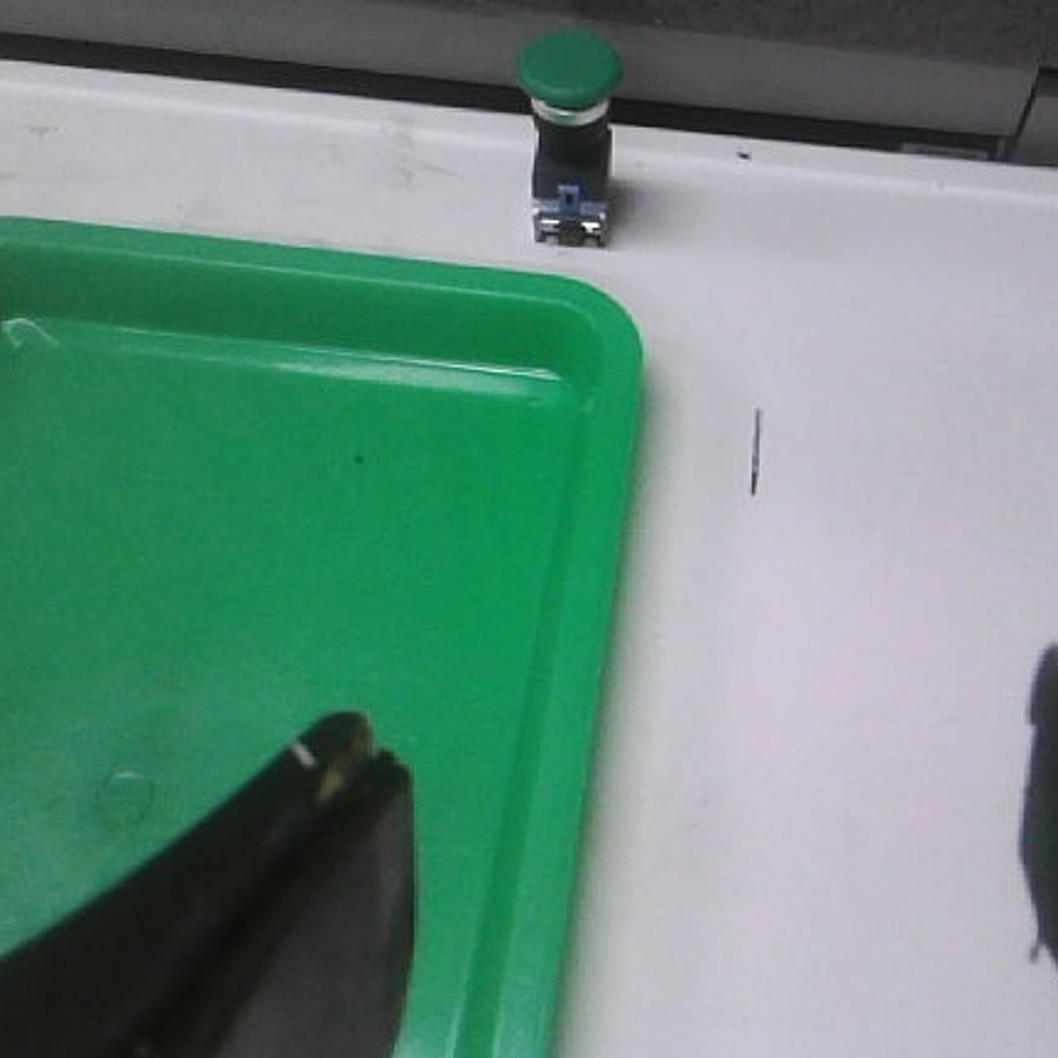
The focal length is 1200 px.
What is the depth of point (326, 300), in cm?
43.2
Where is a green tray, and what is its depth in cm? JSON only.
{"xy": [238, 491], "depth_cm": 40.8}
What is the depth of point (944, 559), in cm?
41.3
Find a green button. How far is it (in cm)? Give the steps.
Location: (571, 67)
Opposite edges: (520, 69), (620, 69)
Span in the image = 620 − 520 = 100 px
Physical span ≈ 3.6 cm
Distance = focal length × physical span / span in the image = 1200 × 3.6 / 100 = 43.2 cm
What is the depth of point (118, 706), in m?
0.362
